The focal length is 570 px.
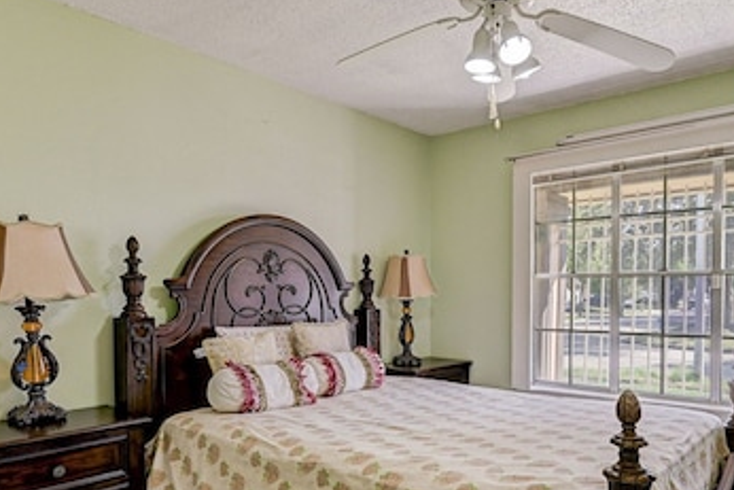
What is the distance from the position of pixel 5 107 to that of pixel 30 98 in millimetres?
116

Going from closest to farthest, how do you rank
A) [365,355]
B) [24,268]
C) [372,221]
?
[24,268] < [365,355] < [372,221]

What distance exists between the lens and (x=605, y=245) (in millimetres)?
3790

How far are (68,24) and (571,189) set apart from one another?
121 inches

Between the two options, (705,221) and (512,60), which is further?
(705,221)

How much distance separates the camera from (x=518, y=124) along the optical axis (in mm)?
4305

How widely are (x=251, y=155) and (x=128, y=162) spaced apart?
738 millimetres

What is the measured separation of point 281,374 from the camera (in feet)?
9.42

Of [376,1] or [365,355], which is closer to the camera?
[376,1]

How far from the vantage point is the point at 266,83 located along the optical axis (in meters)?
3.75

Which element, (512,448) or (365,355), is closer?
(512,448)

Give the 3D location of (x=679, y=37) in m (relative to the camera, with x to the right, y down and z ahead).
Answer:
(1.64, -1.07, 2.95)

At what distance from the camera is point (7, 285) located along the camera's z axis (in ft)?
7.72

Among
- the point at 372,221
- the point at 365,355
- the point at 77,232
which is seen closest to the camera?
the point at 77,232

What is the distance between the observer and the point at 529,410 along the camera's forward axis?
2.64 m

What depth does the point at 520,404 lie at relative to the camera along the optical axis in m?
2.80

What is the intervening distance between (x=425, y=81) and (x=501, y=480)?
8.80 ft

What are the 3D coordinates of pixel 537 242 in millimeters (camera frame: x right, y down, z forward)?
(1298, -2, 4158)

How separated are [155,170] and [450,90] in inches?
73.2

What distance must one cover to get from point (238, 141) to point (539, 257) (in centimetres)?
223

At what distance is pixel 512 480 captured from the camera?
1.59 metres

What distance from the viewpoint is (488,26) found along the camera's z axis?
212cm

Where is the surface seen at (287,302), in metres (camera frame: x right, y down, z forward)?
(-0.48, 0.38, 3.60)
